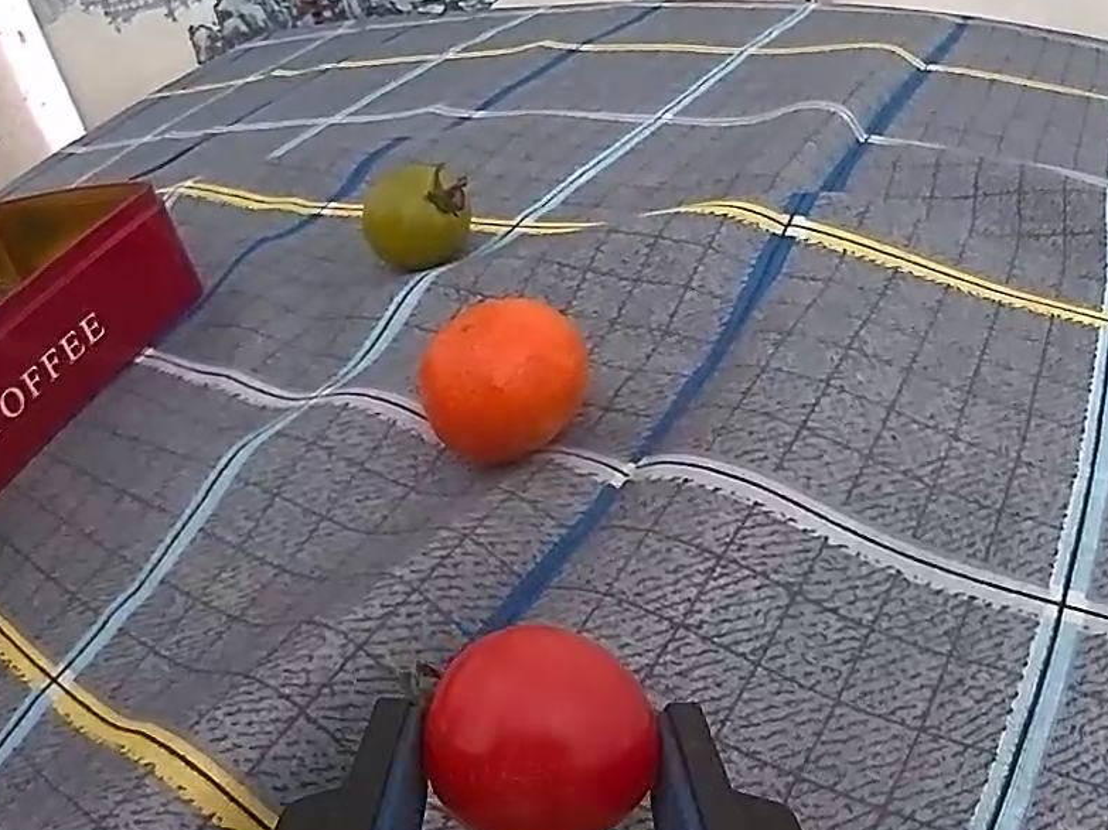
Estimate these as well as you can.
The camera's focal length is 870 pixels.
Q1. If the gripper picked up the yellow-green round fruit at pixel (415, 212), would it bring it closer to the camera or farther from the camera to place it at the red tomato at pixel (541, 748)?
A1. closer

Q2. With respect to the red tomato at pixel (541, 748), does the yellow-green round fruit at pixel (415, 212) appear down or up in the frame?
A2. up

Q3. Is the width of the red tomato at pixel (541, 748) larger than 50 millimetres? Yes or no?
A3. no

